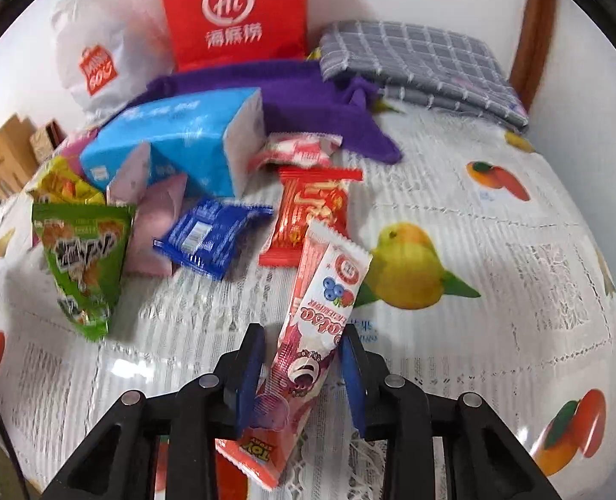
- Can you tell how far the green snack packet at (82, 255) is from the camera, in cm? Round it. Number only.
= 10
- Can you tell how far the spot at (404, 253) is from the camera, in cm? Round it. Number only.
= 16
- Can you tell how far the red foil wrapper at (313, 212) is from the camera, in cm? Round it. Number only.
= 15
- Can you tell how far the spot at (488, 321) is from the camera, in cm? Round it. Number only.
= 12
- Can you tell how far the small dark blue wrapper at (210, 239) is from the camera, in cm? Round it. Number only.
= 14
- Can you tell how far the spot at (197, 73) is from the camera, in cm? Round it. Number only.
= 34
